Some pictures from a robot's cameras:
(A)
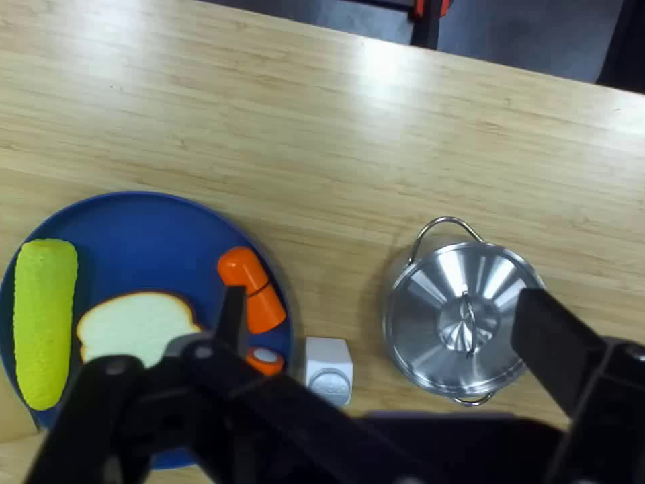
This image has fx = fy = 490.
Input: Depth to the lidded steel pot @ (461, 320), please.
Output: Approx. 368 millimetres
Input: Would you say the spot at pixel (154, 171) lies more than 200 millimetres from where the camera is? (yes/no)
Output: Yes
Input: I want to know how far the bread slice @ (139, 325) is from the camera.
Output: Approx. 385 millimetres
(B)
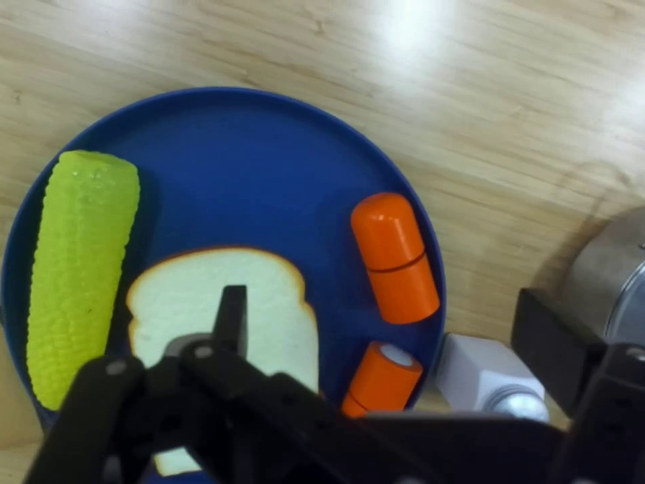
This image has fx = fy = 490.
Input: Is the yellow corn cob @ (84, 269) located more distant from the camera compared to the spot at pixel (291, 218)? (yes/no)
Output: No
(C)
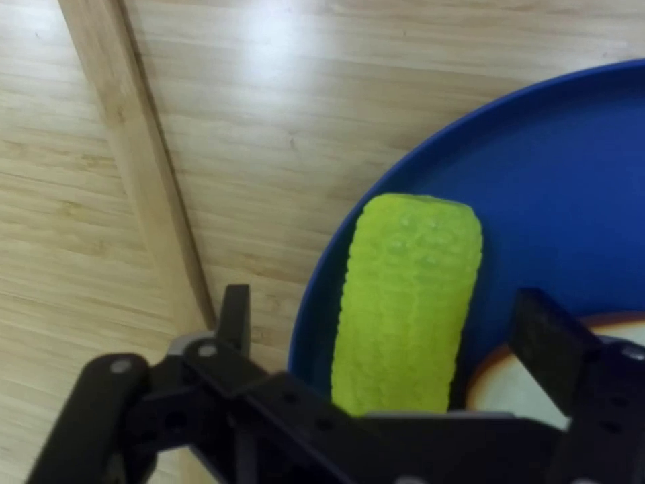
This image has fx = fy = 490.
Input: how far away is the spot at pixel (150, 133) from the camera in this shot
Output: Approx. 204 millimetres
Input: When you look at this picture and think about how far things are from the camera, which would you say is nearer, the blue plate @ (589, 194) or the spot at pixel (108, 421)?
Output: The spot at pixel (108, 421)
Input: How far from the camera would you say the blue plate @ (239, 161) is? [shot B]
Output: Approx. 262 millimetres
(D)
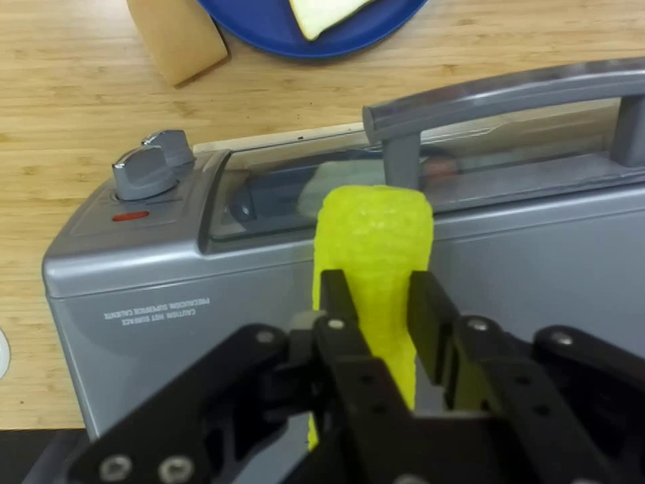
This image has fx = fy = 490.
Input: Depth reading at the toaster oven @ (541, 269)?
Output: Approx. 228 millimetres
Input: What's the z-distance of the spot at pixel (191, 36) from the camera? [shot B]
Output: Approx. 247 millimetres
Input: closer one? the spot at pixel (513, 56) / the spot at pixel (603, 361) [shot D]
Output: The spot at pixel (603, 361)
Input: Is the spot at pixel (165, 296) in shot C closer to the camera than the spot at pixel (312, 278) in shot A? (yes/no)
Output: Yes
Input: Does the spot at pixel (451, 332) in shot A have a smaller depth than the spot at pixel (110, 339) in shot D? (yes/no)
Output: No
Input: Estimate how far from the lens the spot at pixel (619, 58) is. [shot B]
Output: Approx. 271 millimetres
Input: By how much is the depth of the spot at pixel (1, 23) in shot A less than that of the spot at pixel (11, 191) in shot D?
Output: 104 millimetres
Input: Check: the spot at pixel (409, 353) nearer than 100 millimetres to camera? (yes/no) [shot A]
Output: No
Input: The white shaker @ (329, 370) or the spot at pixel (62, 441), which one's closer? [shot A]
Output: The spot at pixel (62, 441)
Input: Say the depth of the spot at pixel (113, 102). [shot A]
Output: Approx. 368 millimetres
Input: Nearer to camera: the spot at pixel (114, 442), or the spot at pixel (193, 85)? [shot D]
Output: The spot at pixel (114, 442)
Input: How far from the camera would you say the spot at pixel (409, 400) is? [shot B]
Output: Approx. 287 millimetres
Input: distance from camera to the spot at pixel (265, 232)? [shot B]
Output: Approx. 275 millimetres
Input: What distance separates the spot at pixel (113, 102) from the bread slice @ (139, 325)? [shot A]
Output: Approx. 175 millimetres
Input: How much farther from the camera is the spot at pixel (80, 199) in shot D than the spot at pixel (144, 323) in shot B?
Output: 201 millimetres
